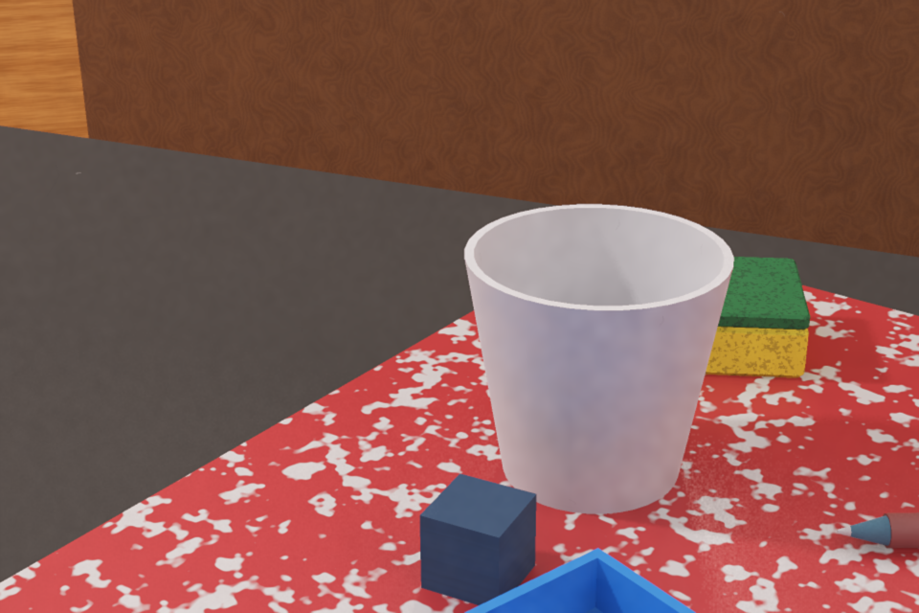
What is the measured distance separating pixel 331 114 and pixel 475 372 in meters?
0.497

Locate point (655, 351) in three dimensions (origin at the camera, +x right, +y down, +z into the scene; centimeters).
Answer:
(6.0, 1.4, 45.1)

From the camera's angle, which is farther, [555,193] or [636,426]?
[555,193]

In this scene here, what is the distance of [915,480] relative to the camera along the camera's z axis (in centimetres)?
50.3

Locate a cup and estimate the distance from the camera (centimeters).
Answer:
(595, 367), 45.1 centimeters

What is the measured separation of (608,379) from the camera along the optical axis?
0.454 m

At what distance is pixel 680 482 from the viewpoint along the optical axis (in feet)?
1.651

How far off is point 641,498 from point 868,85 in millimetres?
479

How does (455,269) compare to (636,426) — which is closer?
(636,426)

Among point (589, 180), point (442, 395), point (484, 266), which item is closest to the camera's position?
point (484, 266)

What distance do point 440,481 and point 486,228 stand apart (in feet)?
0.290

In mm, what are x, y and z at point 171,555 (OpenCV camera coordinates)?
(-92, 79, 466)

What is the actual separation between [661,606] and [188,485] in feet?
0.585

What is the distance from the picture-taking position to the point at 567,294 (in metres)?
0.523

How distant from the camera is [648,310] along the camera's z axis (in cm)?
44.1

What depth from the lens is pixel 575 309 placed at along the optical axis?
0.441 metres

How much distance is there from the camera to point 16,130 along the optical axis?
33.67 inches

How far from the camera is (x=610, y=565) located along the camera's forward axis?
0.424m
